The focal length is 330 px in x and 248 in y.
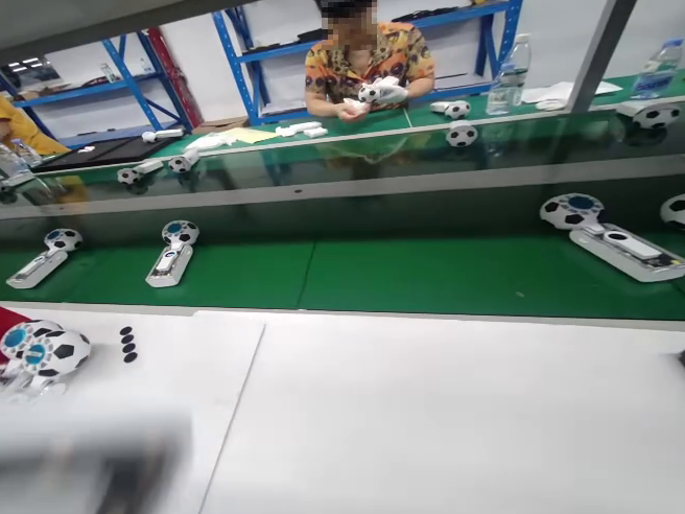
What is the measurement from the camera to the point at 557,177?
1021 millimetres

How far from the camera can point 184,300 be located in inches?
20.11

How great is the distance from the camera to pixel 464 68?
2986mm

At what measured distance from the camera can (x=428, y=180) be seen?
1.208m

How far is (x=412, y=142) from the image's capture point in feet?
4.361

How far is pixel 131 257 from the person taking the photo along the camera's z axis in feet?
2.105

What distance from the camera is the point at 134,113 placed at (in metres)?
3.203

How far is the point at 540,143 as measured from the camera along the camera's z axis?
3.570ft
